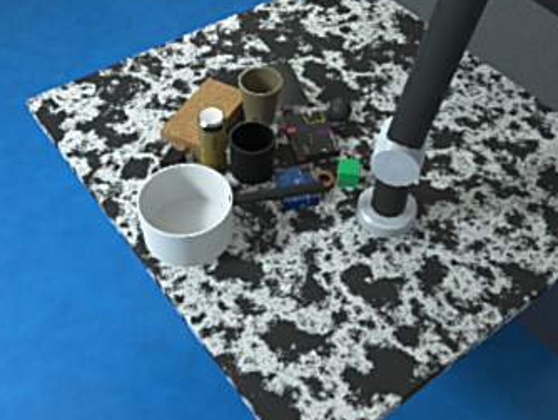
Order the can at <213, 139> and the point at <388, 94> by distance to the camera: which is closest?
the can at <213, 139>
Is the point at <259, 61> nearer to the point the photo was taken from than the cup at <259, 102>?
nope
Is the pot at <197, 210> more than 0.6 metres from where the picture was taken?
yep
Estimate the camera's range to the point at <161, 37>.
2.81 metres
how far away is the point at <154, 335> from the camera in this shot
1.93 metres
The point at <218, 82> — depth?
1.51 metres
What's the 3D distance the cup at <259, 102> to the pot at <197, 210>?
0.26 metres
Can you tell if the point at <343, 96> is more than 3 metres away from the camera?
nope
